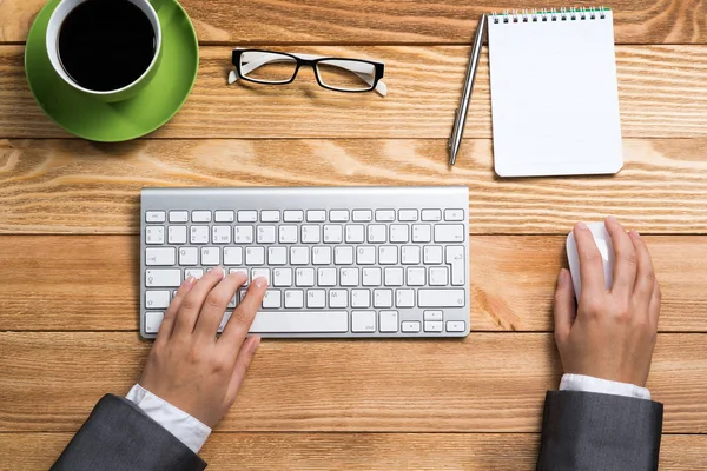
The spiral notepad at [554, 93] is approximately 109 mm in width.
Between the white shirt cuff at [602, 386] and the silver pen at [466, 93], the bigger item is the silver pen.
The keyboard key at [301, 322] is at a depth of 898 mm.
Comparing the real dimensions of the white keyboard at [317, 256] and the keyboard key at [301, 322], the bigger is the white keyboard.
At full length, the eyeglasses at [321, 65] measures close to 132 mm.
